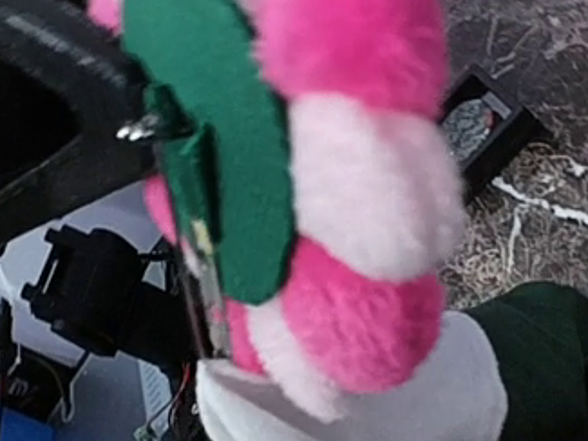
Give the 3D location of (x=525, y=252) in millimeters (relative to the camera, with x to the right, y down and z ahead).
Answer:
(118, 16, 301)

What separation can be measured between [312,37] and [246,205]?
0.79 inches

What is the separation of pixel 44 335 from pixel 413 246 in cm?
75.4

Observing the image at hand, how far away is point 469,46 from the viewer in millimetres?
422

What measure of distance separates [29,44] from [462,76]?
332mm

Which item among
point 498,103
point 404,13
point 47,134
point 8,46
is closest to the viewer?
point 404,13

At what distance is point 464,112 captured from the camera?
1.200 feet

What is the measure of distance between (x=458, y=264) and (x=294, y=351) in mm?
287

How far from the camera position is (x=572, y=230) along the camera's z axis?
0.282 metres

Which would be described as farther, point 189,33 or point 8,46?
point 8,46

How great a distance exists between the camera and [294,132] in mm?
51

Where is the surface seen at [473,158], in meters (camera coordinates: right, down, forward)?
(0.100, -0.035, 0.336)

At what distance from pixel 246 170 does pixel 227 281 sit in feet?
0.054

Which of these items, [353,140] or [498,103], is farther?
[498,103]

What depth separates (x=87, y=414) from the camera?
0.649 metres

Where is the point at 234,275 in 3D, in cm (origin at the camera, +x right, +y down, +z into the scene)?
(-0.7, 0.6, 6.8)

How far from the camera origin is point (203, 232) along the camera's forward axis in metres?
0.069

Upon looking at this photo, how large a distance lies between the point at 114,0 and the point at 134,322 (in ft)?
1.291

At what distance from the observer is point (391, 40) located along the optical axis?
0.044m

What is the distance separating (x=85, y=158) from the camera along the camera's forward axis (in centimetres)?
8.9

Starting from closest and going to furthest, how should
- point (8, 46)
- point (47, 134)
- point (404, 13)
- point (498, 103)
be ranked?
point (404, 13)
point (8, 46)
point (47, 134)
point (498, 103)

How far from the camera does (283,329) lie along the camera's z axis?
6.2 cm
